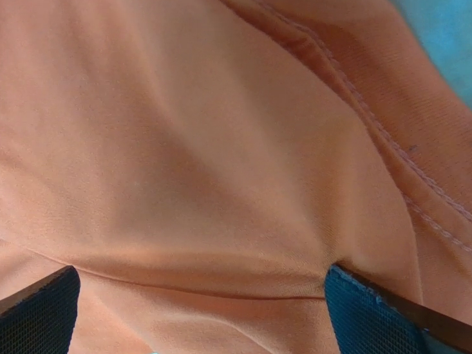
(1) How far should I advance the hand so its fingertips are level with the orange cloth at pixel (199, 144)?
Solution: 0.022 m
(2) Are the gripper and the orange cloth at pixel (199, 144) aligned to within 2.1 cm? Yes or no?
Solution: no
